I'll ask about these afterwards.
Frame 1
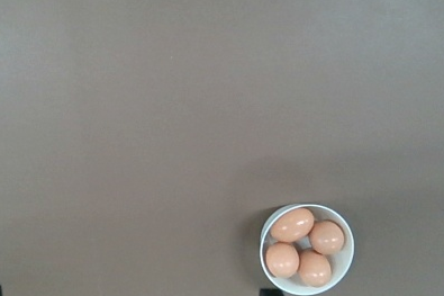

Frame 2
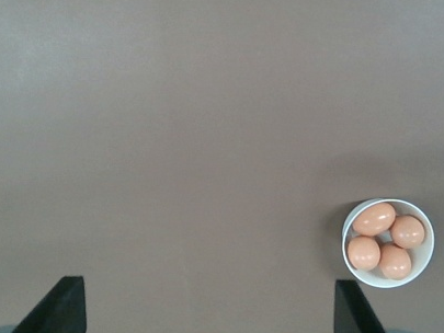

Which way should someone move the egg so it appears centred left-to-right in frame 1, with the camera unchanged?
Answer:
Left
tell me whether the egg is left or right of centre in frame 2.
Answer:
Right
